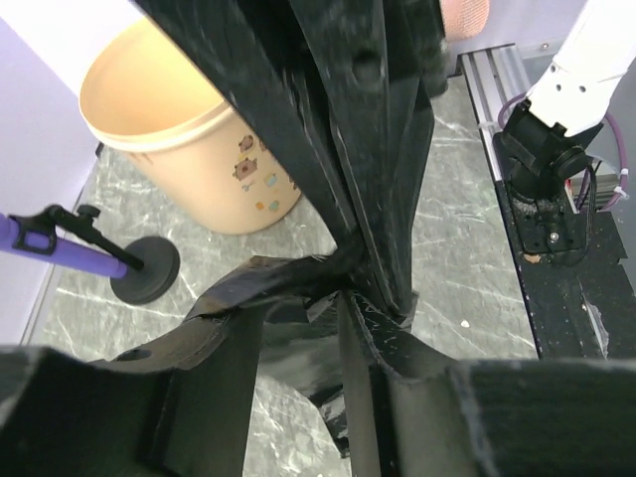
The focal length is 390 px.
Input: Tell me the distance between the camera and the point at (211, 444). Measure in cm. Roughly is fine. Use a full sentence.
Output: The distance between the camera and the point at (211, 444) comes out to 8 centimeters.
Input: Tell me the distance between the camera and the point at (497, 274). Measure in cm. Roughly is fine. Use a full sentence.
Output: The distance between the camera and the point at (497, 274) comes out to 49 centimeters.
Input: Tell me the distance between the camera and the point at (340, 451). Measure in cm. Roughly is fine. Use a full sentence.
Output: The distance between the camera and the point at (340, 451) comes out to 44 centimeters.
